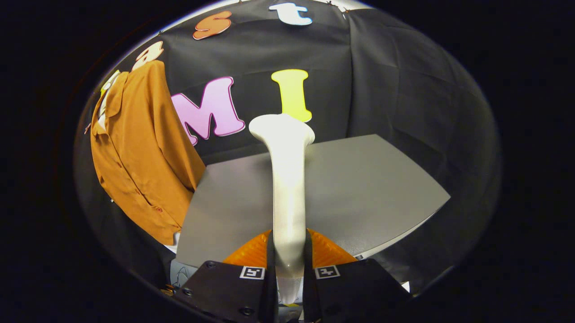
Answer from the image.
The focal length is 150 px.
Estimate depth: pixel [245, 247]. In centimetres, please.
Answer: around 9.7 centimetres
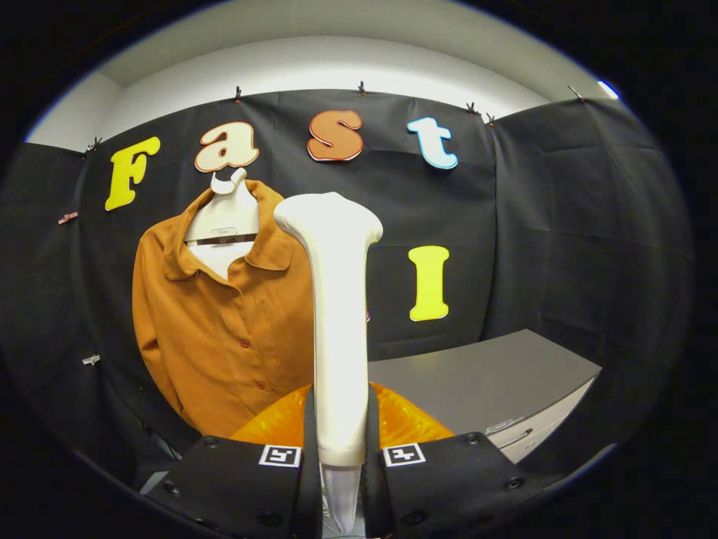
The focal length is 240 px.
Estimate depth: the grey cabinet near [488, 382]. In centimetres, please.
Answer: around 38.2 centimetres
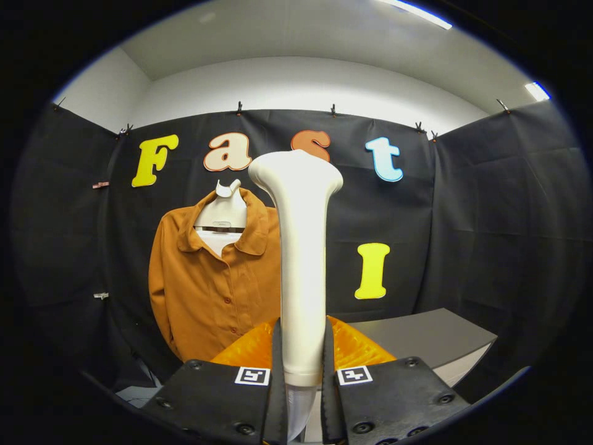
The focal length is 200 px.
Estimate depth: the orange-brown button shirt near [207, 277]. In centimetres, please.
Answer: around 43.7 centimetres
